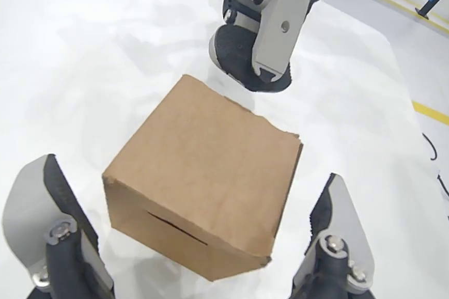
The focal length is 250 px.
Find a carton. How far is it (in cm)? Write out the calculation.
Position in the image: (217, 156)
Edge pixels: (130, 139), (279, 222)
Span in pixels = √((279 − 130)² + (222 − 139)²) = 171 px
True span ≈ 8.0 cm
Depth = focal length × true span / span in pixels = 250 × 8.0 / 171 = 11.7 cm
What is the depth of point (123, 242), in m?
0.17
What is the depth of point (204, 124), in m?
0.13
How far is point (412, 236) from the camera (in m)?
0.24
